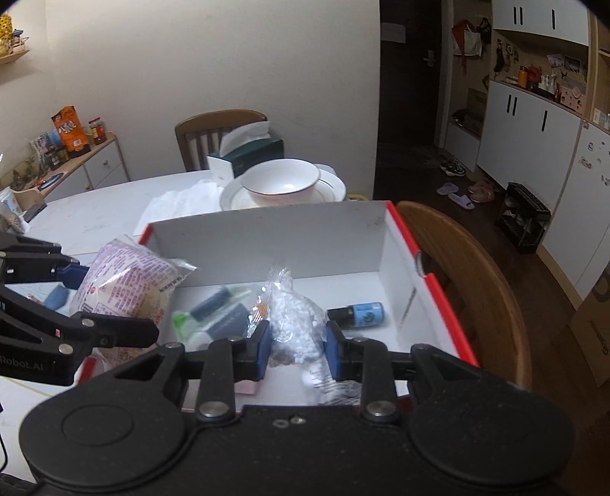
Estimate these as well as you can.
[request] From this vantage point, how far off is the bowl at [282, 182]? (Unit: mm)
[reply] 436
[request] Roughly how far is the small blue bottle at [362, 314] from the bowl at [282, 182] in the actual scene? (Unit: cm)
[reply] 24.8
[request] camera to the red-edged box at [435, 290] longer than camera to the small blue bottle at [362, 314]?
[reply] no
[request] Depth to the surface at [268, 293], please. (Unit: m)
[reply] 0.158
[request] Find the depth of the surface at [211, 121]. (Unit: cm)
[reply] 111.2
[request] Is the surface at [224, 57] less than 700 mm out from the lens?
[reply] no
